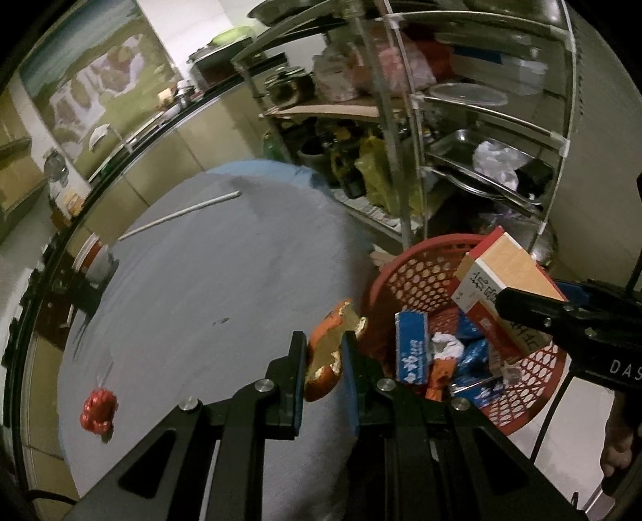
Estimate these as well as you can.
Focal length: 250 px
The distance from the surface at 393,334 to the surface at 149,174 is 1597 millimeters.
The distance from the surface at 309,69 to the surface at 423,151 is 1150 millimeters.
The distance from the surface at 199,296 to the surface at 227,139 is 1449 millimeters.
